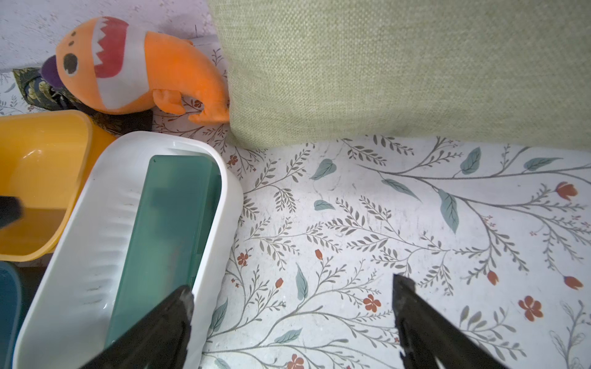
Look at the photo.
<question>Q: how far are the fingertips from the orange plush located at (128, 69)? (Unit: cm) Round it.</question>
<answer>Looks like 30 centimeters.</answer>
<question>how far away is the yellow tub located at (52, 144) from the camera in this shot
(Unit: cm) Round it.</question>
<answer>About 32 centimeters from the camera.</answer>
<question>Is the yellow tub located at (52, 144) leftward or rightward of the gripper?</question>
<answer>Left, judging by the image.</answer>
